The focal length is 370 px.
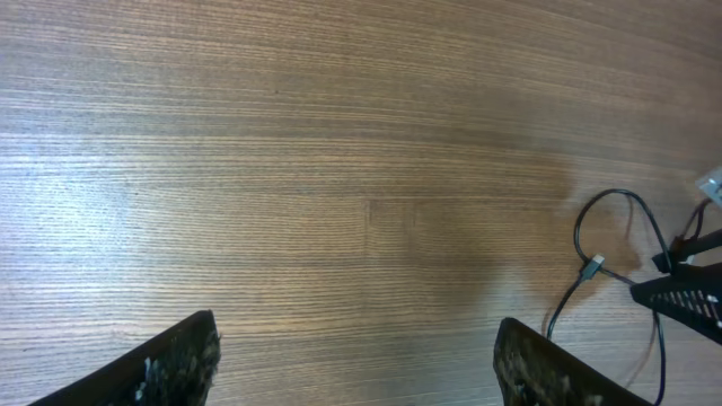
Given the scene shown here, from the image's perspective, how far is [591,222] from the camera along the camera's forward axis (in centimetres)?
33.6

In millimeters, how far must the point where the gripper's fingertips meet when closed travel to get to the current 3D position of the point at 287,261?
173

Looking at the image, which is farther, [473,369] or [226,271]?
[473,369]

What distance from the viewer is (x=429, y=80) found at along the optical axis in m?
0.301

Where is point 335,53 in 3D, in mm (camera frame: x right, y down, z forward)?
(-20, -116, 281)

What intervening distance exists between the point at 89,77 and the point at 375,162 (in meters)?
0.199

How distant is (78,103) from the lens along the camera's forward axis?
23.2 centimetres

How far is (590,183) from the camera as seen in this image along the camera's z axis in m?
0.339

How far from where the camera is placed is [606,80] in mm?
354

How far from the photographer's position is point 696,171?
1.244ft

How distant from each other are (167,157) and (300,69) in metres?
0.113

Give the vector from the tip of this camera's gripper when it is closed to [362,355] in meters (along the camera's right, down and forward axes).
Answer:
(0.002, 0.078, 0.174)

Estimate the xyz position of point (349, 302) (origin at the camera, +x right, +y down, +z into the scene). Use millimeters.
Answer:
(-9, 73, 269)

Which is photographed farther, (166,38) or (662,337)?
(662,337)

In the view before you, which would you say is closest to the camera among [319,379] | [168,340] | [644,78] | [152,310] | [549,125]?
[168,340]

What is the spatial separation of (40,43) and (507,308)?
1.257ft

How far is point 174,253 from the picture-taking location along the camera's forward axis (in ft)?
0.788

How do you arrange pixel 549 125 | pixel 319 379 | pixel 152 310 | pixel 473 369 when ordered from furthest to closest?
pixel 549 125
pixel 473 369
pixel 319 379
pixel 152 310

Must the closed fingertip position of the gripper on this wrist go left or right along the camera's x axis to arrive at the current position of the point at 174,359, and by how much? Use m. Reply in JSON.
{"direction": "left", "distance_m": 0.037}

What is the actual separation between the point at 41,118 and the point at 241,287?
6.41 inches

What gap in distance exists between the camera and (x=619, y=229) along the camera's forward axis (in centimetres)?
34.5

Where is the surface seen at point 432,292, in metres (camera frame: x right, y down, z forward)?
(0.056, 0.070, 0.288)

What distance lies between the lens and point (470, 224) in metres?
0.302

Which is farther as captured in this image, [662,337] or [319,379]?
[662,337]

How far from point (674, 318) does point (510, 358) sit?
0.297 m

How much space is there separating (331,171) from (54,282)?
7.37 inches

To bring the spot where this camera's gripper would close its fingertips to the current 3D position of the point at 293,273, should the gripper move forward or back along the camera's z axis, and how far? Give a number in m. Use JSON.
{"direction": "forward", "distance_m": 0.165}
